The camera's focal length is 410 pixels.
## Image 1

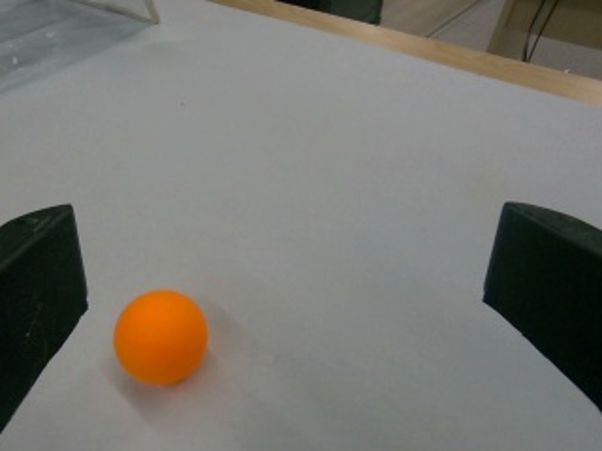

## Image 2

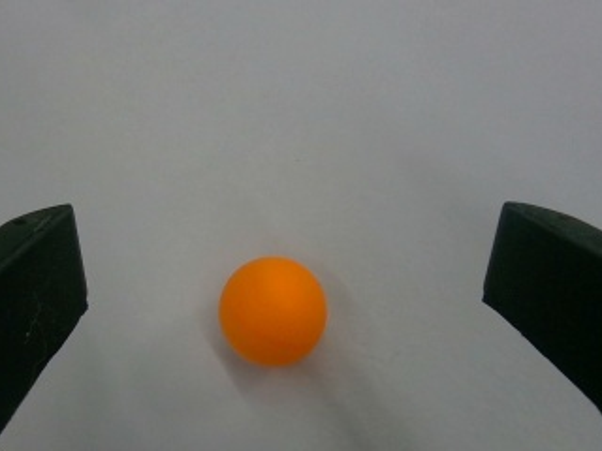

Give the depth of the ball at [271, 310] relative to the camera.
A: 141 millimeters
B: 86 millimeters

A

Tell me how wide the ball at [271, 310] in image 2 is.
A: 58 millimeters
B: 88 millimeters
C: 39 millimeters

C

